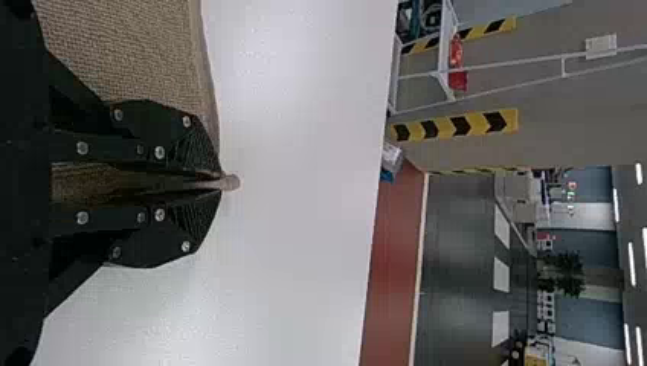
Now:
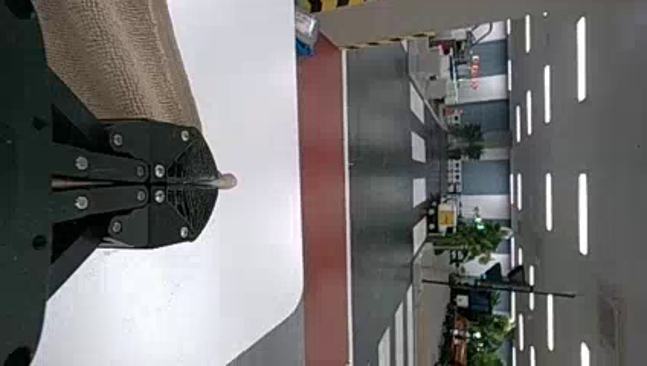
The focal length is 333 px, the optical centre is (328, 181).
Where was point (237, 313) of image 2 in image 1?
out of view
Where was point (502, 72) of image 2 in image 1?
[607, 200]
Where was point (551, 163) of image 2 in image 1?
out of view
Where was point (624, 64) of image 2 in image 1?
out of view
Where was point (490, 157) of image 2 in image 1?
[594, 296]
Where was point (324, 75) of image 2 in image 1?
[403, 198]
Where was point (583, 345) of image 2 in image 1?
out of view
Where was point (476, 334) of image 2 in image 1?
out of view
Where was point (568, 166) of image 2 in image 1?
out of view
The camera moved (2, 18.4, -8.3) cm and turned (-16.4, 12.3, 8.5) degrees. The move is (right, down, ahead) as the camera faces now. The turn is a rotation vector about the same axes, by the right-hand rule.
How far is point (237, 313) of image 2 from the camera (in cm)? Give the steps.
In image 1: out of view, so can't triangulate
Depth by eye ≈ 34.1 cm
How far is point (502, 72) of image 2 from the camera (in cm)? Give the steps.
In image 1: (607, 200)
Lens distortion: small
With the camera's turn undone = (607, 200) rotated by (16.4, -12.3, -8.5) degrees = (504, 74)
Disparity in x = 504 − 502 = 2 px, too small to triangulate
Depth by eye ≈ 1315.8 cm
